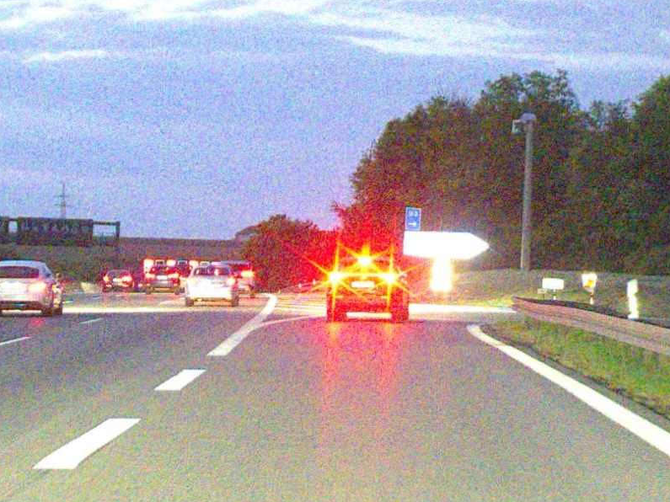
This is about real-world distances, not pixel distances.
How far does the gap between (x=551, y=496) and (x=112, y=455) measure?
4.73 m

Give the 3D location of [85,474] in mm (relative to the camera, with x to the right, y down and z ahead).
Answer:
(-1710, 1522, 19834)

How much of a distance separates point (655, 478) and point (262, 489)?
109 inches

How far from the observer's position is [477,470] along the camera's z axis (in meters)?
20.2

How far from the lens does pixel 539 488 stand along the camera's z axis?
18.5 m

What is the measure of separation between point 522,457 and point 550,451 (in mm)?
557

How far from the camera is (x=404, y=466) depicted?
20.6 meters

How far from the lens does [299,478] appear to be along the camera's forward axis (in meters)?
19.2

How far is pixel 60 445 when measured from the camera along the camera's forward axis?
22737 mm

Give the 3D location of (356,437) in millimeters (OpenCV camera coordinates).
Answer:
(175, 1533, 23841)

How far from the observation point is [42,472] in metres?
19.7

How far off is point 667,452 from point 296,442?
303 cm

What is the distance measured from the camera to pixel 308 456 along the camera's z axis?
21.7 m

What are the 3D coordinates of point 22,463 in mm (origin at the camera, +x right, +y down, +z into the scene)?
(-2221, 1503, 20554)

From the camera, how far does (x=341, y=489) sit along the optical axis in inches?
725

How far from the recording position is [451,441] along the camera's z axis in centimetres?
2319
